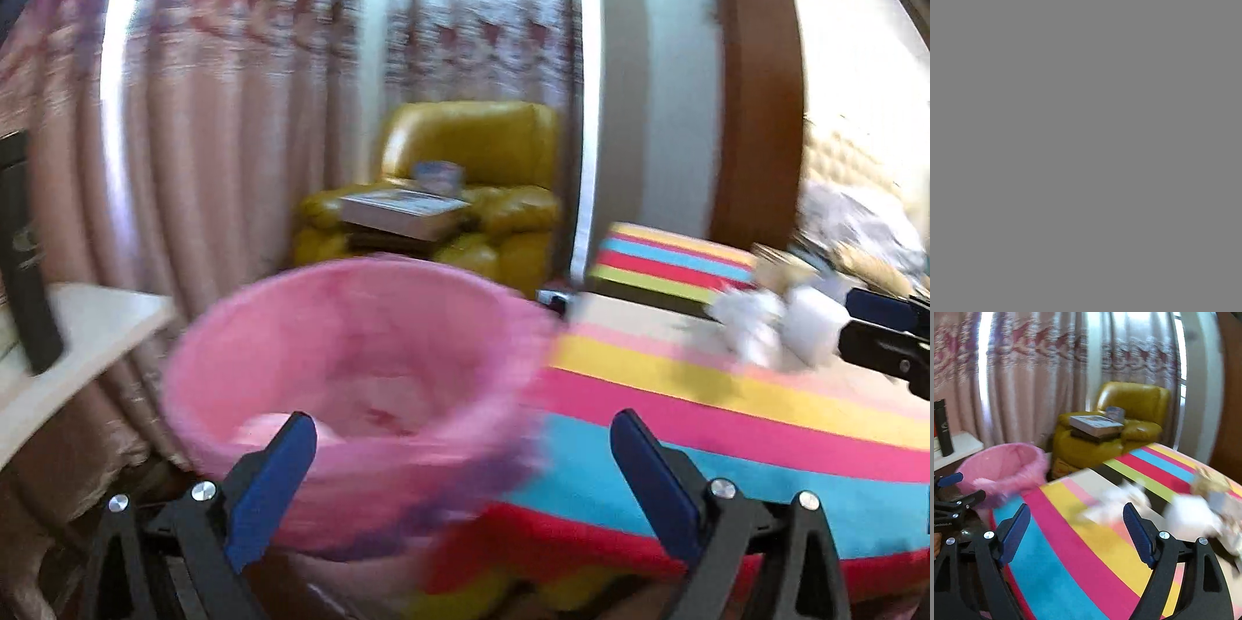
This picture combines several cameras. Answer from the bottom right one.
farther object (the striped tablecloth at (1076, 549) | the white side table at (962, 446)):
The white side table.
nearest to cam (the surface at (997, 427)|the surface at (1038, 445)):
The surface at (997, 427).
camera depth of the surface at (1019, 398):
100.8 cm.
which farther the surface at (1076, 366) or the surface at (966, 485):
The surface at (1076, 366).
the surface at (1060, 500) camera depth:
25.8 cm.
